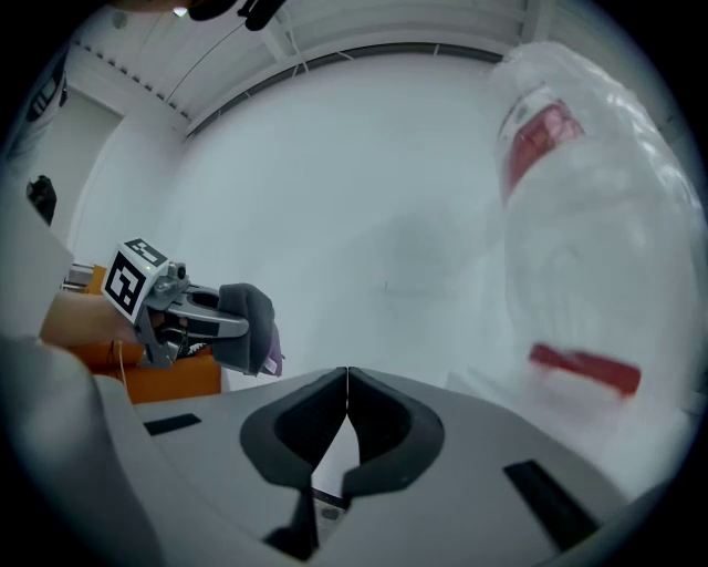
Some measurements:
Which one is less deep in the scene, point 391,268 or point 311,218? Point 391,268
Which one is less deep in the scene, point 398,207 or point 497,289? Point 497,289
Checking: how far is point 404,370 from my camera right now? 0.389 m
Tell me how far it is between point 391,268 and point 311,218. 0.301 m
Estimate depth: point 480,156. 0.389 m
